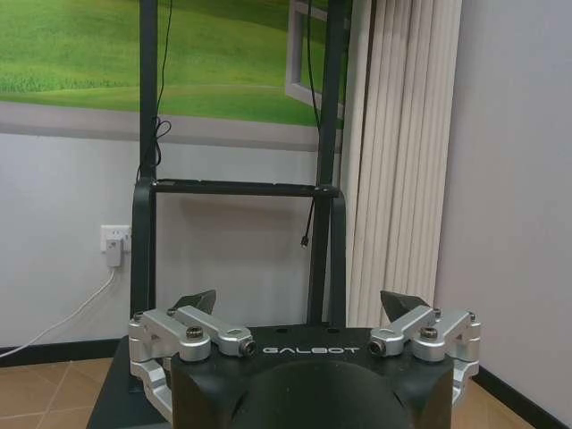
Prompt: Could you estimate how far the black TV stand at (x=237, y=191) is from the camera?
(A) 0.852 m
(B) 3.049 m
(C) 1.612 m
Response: (A)

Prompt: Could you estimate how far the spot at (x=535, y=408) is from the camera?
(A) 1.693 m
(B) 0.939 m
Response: (B)

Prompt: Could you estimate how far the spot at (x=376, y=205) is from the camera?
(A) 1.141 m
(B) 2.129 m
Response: (A)

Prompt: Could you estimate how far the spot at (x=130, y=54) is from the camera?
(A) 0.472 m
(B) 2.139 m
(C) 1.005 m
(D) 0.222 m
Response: (C)

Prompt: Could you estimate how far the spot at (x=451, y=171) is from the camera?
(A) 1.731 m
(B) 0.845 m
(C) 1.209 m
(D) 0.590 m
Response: (C)

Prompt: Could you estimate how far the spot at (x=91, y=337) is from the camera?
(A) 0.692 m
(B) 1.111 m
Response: (B)

